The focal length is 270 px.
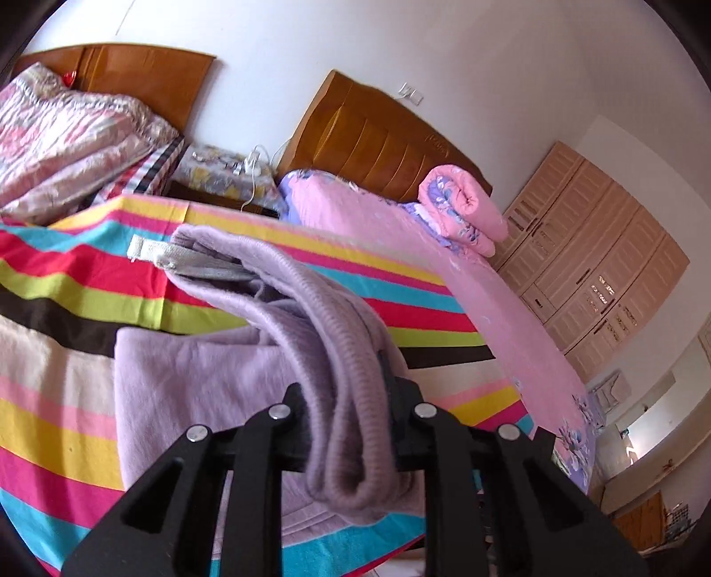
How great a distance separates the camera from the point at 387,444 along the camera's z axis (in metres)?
0.072

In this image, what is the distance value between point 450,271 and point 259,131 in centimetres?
127.3

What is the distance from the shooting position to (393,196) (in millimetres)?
1754

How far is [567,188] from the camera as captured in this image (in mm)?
2025

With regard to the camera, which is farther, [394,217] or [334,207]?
[394,217]

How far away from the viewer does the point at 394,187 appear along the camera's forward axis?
1.699 m

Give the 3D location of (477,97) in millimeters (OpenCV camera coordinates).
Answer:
(927, -1466, 1526)

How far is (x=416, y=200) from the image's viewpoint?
73.02 inches

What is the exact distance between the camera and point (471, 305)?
42.68 inches

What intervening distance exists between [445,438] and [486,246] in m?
1.943

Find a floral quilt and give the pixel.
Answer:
(66, 147)

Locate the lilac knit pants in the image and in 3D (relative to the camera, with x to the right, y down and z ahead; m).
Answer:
[191,381], at (-0.138, 0.076, 0.194)

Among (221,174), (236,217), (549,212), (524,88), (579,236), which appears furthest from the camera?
(549,212)

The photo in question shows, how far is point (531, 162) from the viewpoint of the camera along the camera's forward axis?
7.289ft

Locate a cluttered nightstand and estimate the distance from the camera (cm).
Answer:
(221,168), 105.8 cm

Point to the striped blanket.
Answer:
(58, 310)

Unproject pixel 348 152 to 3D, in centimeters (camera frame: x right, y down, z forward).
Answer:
(-3.3, -79.3, 141.4)

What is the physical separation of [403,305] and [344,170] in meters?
1.183

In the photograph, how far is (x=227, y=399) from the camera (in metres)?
0.201

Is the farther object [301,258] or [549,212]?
[549,212]

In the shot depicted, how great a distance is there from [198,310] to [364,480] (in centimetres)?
29.9
